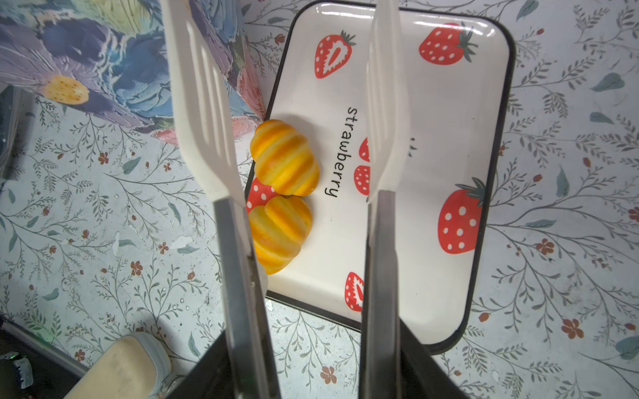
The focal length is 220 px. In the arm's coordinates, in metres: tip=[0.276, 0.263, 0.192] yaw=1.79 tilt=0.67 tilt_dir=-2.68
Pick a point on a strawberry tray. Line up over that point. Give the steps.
Strawberry tray: at (458, 49)
Going straight down, the gripper lands at: (342, 269)
Offset right in the image ~ 0.146 m
Offset up in the image ~ 0.243 m
Image right, in the arm's axes = (cos(yaw), sin(yaw)) = (cos(1.79), sin(1.79)) = (-0.217, 0.976)
Image up, in the arm's axes = (-sin(yaw), cos(yaw)) = (-0.976, -0.217)
Move = offset right * image right + offset up * image up = 0.146 * (-0.217, 0.976) + 0.243 * (-0.976, -0.217) = (-0.269, 0.090) m
Target = tip + move = (0.276, 0.263) + (-0.269, 0.090) = (0.007, 0.353) m
Length of the move = sqrt((-0.269)**2 + 0.090**2) = 0.284 m
Already lined up (within 0.02 m)? 0.284 >= 0.02, so no
